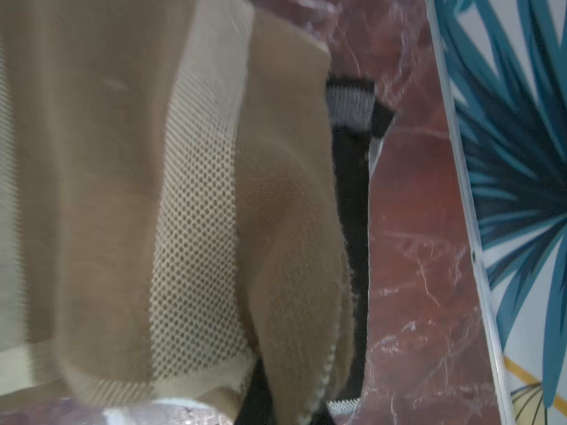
(1) Please estimate how far point (494,53) lies from point (20,244). [meters]
Solution: Approx. 0.393 meters.
(2) I want to know how far point (287,392) is from the camera. [meters]
Solution: Approx. 0.065 meters.
(3) Is point (544,173) less than 0.42 meters from the camera?
Solution: Yes.
(4) Is point (540,31) in front of point (494,53), as seen from the camera?
Solution: Yes.
(5) Which is the more distant of point (20,244) and point (546,163)?
Solution: Point (546,163).
(6) Give me the depth of point (461,351). [meters]
Solution: Approx. 0.215 meters.
